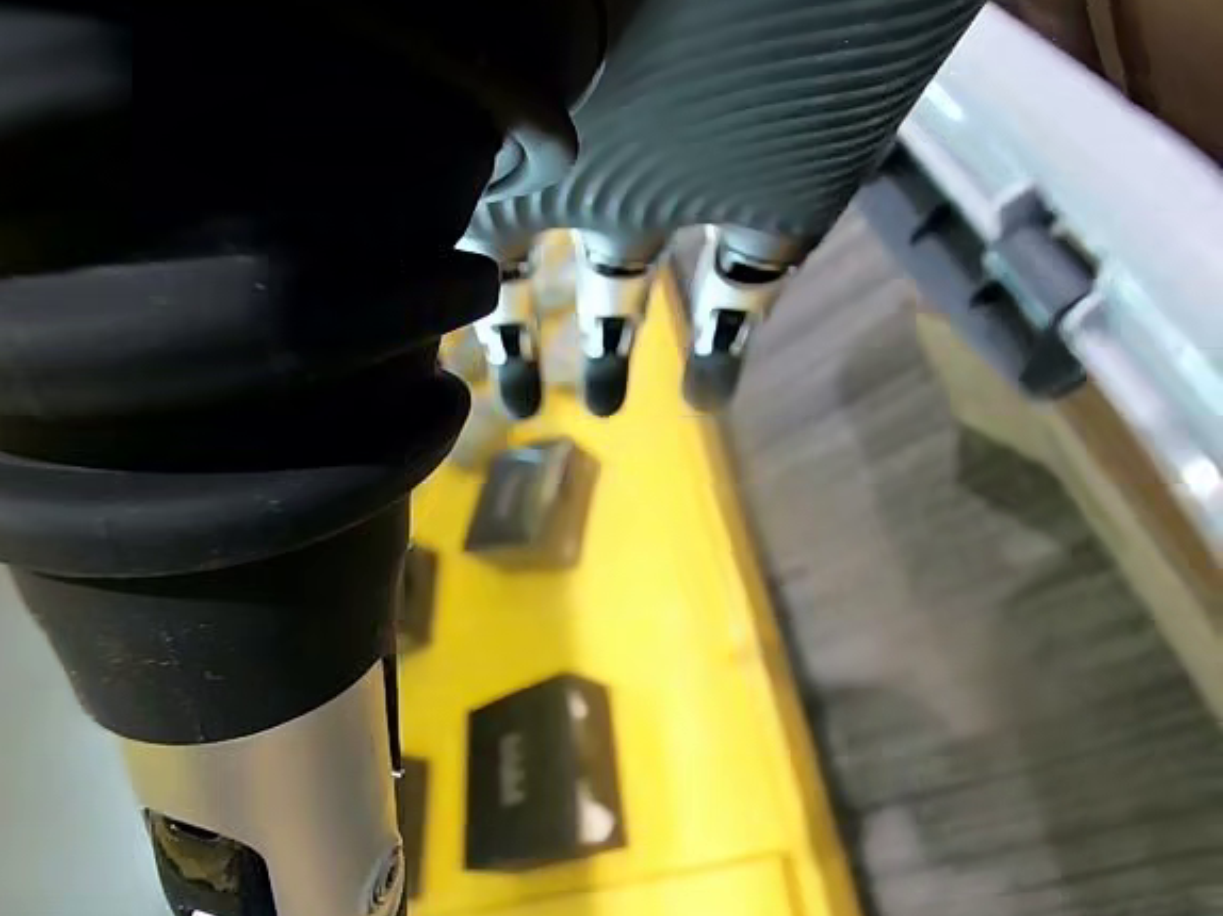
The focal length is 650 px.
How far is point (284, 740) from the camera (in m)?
0.067
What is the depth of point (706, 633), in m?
0.480
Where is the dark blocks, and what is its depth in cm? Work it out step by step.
Position in the image: (537, 774)
Edges: (468, 780), (616, 763)
Apparent span = √((616 - 468)² + (780 - 763)²) = 149 px
Actual span ≈ 11.7 cm
Distance = focal length · actual span / apparent span = 650 · 11.7 / 149 = 51.0 cm
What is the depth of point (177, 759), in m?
0.066
